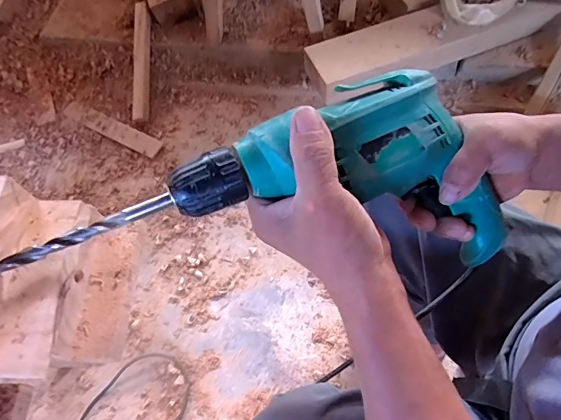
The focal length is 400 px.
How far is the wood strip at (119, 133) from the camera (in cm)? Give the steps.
Opposite edges: (67, 106), (159, 152)
Physical size ≈ 30.2 cm
Apparent size = sqrt((159 - 67)^2 + (152 - 106)^2) = 103 px
Depth = focal length * physical size / apparent size = 400 * 30.2 / 103 = 117.3 cm
